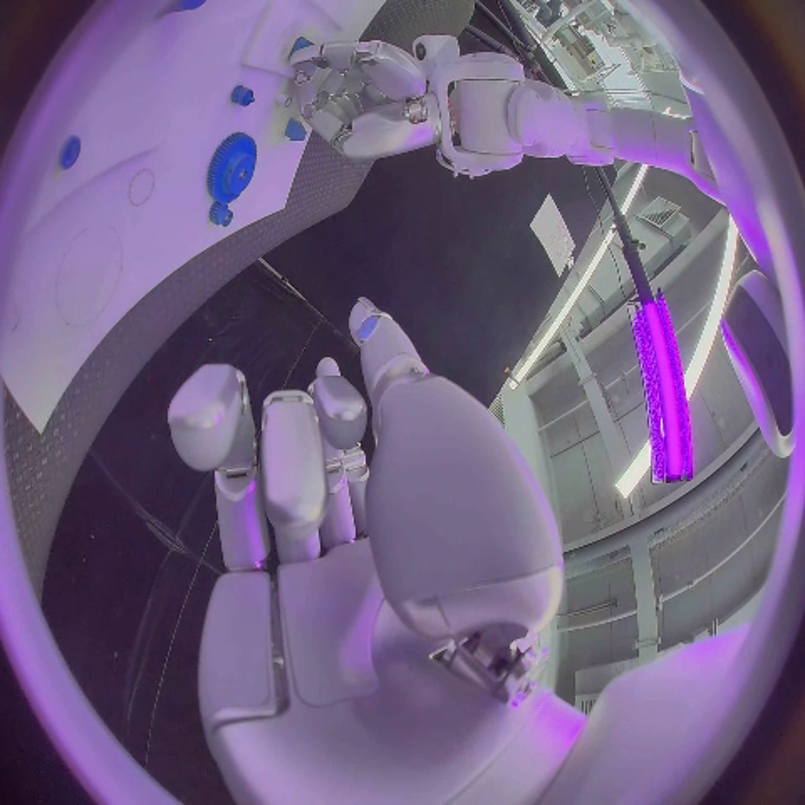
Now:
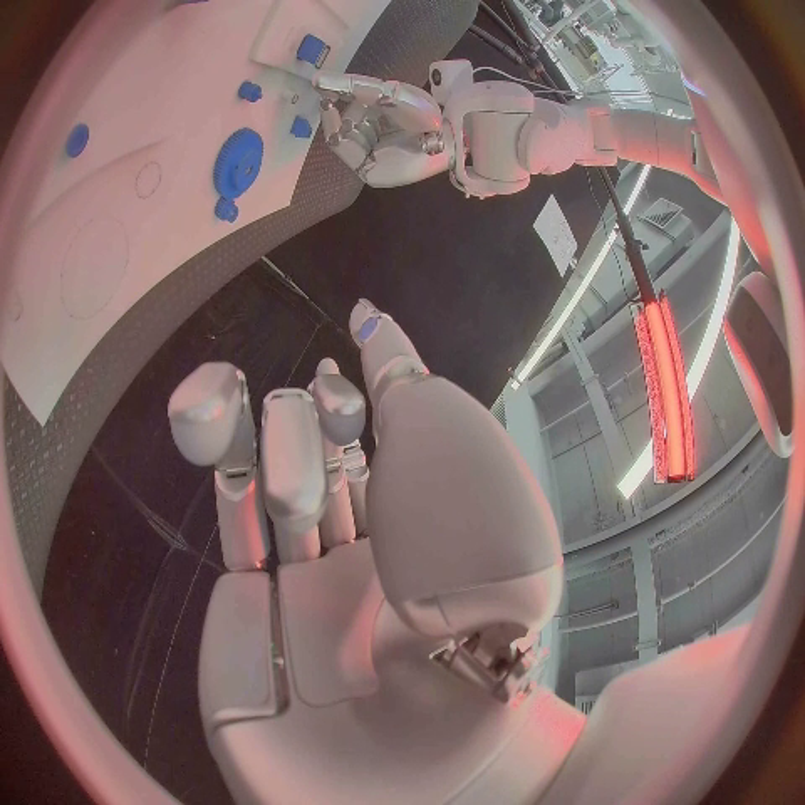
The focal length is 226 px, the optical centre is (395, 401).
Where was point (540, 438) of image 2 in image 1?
[539, 438]
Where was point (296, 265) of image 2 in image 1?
[293, 266]
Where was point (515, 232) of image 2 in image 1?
[512, 231]
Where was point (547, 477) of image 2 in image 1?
[546, 476]
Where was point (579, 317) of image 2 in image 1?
[577, 317]
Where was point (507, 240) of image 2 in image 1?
[504, 240]
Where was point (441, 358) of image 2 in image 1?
[440, 357]
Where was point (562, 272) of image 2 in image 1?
[559, 271]
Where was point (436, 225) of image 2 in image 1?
[433, 225]
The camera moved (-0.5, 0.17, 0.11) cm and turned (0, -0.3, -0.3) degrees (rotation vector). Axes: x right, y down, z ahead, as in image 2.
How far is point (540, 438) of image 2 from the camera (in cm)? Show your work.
In image 1: (539, 438)
Lens distortion: too large to triangulate
Depth ≈ 244.2 cm
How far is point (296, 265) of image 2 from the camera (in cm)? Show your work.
In image 1: (293, 266)
Lens distortion: too large to triangulate
Depth ≈ 87.3 cm
